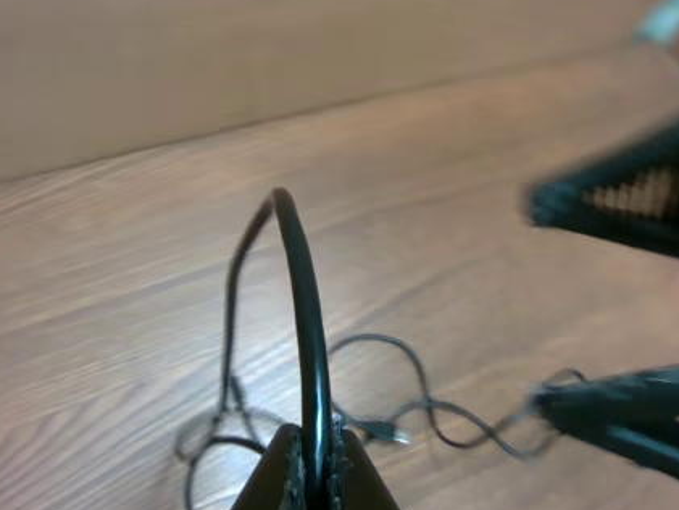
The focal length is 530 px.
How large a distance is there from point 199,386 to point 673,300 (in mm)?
590

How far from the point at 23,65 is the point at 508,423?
0.571 meters

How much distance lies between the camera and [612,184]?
20.2 cm

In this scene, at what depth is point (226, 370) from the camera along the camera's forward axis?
504 mm

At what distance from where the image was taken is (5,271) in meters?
0.500

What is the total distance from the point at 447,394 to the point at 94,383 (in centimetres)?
34.8

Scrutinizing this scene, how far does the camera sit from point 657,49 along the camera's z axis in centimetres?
91.1

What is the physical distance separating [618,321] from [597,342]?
0.151 feet

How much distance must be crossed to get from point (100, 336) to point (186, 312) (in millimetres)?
83

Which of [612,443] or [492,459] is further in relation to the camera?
[492,459]

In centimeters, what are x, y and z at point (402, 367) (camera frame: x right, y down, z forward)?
(6.5, 11.8, 55.0)

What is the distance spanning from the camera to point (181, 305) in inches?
20.67

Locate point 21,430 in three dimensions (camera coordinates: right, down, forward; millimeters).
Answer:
(-278, 153, 443)

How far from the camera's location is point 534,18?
724mm

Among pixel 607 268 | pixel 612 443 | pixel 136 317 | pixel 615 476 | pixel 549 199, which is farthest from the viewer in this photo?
pixel 607 268

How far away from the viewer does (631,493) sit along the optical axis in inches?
21.45

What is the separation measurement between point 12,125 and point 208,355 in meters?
0.287

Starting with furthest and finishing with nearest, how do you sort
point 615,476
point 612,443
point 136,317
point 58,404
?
1. point 615,476
2. point 136,317
3. point 58,404
4. point 612,443

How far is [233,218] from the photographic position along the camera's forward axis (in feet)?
1.910

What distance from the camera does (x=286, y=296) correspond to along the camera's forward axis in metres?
0.555

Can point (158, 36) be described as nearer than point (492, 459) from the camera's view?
Yes

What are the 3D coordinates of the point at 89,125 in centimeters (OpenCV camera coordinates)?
(-25.5, -13.2, 52.7)

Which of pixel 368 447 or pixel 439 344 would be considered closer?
pixel 368 447
